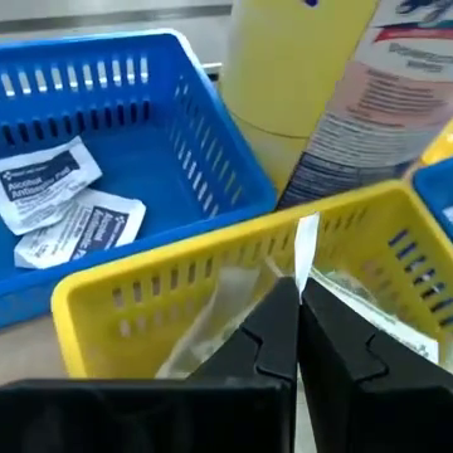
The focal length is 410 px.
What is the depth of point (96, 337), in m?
0.145
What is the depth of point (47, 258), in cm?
18.1
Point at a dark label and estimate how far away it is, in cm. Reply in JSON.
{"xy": [25, 181], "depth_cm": 19.8}
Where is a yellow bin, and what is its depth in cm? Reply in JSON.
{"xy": [126, 303], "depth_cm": 14.9}
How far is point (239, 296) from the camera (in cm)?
16.5
